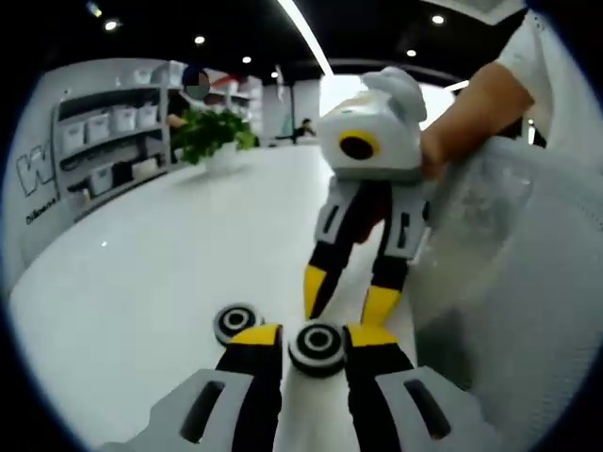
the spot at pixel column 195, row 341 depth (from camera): 13.6 centimeters.
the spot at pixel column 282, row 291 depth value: 19.6 centimeters.
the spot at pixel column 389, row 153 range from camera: 11.7 centimeters.
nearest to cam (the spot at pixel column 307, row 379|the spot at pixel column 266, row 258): The spot at pixel column 307, row 379.
